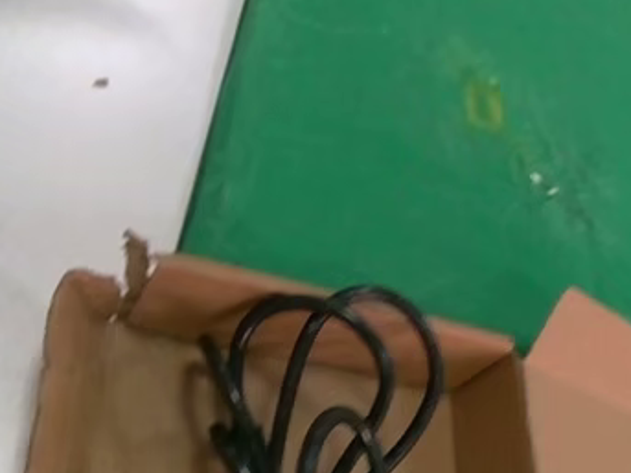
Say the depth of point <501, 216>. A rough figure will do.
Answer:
The camera is 46 centimeters from point <501, 216>.
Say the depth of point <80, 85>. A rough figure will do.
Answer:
The camera is 38 centimeters from point <80, 85>.
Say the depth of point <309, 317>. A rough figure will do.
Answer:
The camera is 30 centimeters from point <309, 317>.
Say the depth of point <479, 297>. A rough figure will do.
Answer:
The camera is 42 centimeters from point <479, 297>.
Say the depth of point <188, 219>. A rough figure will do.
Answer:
The camera is 36 centimeters from point <188, 219>.
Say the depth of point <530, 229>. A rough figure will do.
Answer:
The camera is 47 centimeters from point <530, 229>.
